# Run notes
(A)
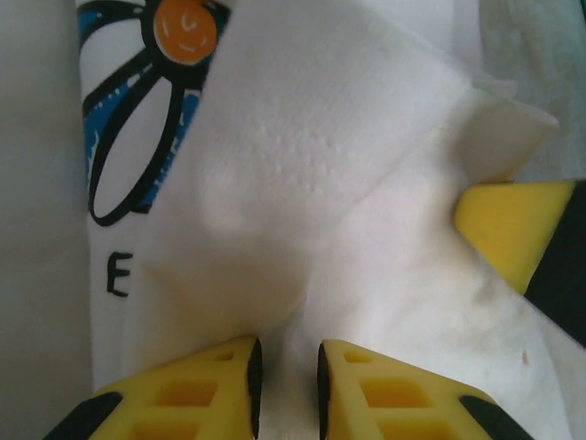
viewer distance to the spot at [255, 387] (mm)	87
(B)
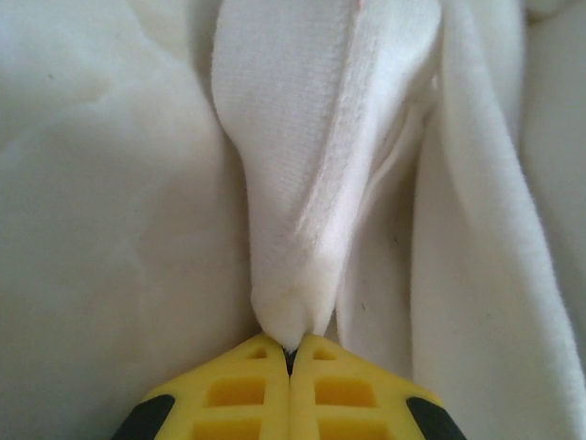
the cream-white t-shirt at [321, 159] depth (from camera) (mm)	66
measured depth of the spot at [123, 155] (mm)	60
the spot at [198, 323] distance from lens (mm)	78
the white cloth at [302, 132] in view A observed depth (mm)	84
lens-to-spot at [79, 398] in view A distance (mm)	77
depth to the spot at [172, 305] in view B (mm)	71
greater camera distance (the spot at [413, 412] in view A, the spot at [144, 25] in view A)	spot at [144, 25] in view A
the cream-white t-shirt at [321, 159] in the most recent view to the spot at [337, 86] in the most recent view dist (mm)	13
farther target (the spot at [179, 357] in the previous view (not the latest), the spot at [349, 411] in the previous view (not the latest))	spot at [179, 357] in the previous view (not the latest)
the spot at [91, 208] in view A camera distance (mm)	81
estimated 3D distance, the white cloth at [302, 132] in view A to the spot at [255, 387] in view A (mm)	60
